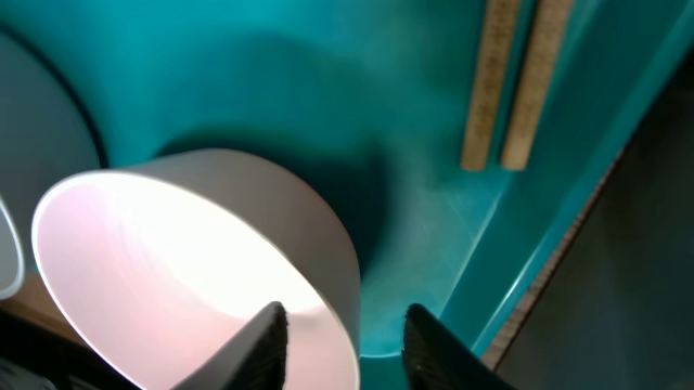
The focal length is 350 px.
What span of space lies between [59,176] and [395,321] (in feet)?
0.484

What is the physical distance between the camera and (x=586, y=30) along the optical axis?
0.087 meters

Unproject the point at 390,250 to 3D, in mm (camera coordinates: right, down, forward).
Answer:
(18, 22, 137)

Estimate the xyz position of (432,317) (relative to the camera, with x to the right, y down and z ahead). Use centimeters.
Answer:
(2.1, 2.9, 8.2)

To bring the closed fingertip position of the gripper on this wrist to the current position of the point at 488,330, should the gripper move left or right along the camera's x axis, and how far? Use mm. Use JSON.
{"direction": "right", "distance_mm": 51}

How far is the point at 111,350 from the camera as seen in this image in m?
0.139

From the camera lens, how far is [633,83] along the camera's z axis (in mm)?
81

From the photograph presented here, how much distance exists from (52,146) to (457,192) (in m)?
0.150

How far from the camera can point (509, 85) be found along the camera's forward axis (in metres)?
0.097

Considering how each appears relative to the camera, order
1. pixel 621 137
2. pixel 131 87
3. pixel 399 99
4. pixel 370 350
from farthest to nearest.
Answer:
pixel 370 350, pixel 131 87, pixel 399 99, pixel 621 137

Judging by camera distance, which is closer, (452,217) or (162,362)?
(452,217)

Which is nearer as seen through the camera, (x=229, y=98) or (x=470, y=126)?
(x=470, y=126)

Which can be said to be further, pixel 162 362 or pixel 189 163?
pixel 162 362

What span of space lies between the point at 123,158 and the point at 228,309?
0.280 feet

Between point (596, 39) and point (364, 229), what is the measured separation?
0.090 meters

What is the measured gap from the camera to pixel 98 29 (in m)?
0.129

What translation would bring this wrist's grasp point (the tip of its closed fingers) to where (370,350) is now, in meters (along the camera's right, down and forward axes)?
(0.013, 0.041, 0.075)

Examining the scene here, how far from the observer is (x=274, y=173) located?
0.121 meters

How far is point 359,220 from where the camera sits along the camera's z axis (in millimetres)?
135

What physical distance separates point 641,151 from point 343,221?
0.309ft

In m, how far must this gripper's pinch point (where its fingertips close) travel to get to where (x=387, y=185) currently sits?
0.050

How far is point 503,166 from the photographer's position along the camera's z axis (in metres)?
0.106

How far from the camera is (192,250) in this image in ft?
0.524

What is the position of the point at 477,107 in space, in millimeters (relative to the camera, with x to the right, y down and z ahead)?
(38, -24, 100)

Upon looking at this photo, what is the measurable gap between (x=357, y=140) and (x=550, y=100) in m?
0.058

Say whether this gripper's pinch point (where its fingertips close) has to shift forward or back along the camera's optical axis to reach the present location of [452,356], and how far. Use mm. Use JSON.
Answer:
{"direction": "back", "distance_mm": 30}

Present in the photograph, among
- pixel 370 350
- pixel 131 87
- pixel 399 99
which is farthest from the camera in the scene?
pixel 370 350
